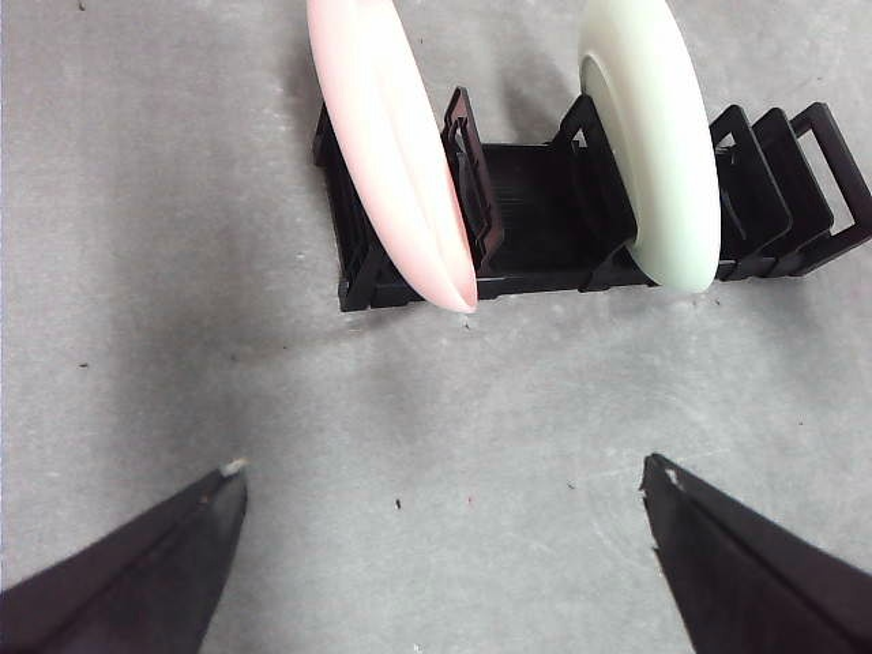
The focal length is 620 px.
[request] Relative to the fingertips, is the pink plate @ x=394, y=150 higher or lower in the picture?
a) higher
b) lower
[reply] a
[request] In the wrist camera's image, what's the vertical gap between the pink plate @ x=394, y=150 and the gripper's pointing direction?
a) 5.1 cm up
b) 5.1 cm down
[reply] a
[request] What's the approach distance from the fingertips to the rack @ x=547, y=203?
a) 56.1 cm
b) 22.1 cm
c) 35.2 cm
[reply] c
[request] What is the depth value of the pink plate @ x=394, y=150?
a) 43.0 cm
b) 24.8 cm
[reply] b
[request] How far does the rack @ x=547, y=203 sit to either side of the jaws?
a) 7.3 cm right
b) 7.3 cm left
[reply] a
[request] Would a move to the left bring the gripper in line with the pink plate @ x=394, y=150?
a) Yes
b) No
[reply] a
